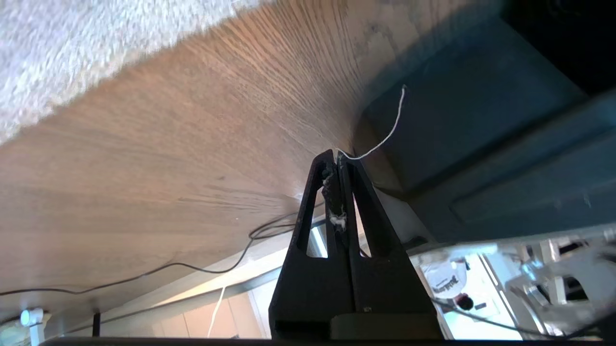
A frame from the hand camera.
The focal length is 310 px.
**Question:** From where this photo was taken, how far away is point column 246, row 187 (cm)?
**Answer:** 62.4 centimetres

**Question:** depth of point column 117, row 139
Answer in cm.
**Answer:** 33.7 centimetres

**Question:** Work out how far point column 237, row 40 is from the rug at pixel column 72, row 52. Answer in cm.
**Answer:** 12.3 centimetres

